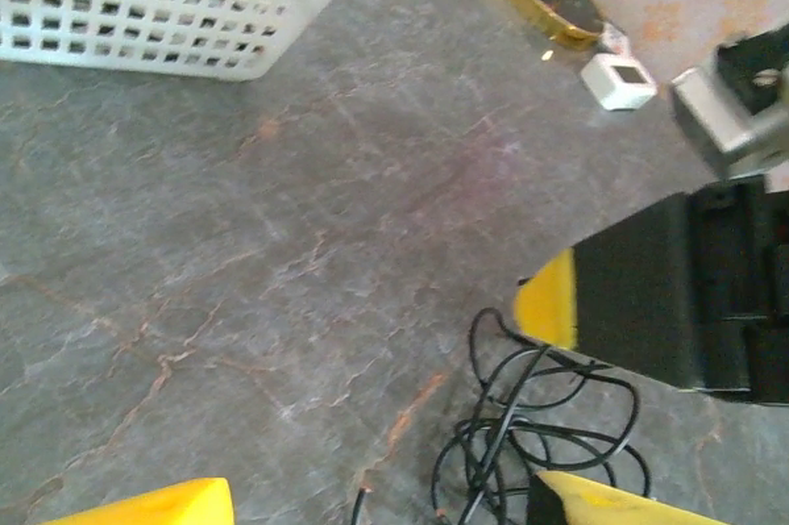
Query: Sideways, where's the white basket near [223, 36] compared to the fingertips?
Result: Left by 7.5 centimetres.
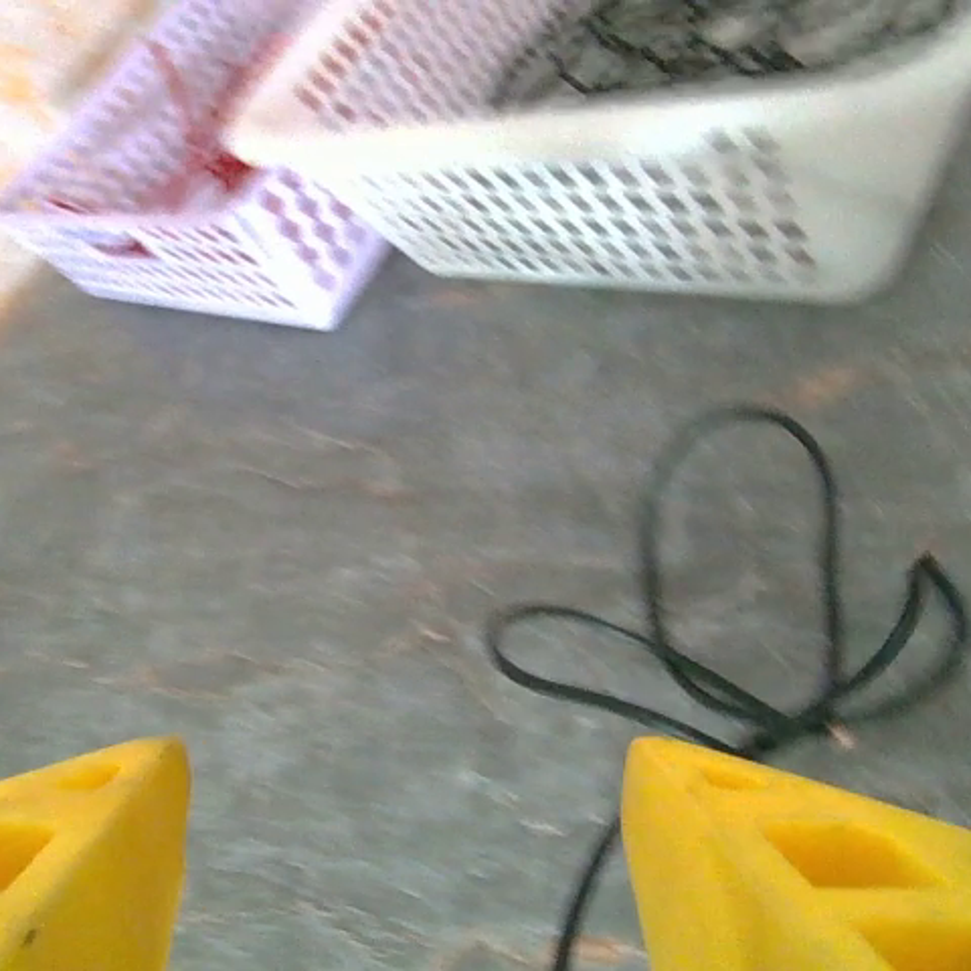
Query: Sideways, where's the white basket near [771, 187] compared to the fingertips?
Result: Right by 9.8 centimetres.
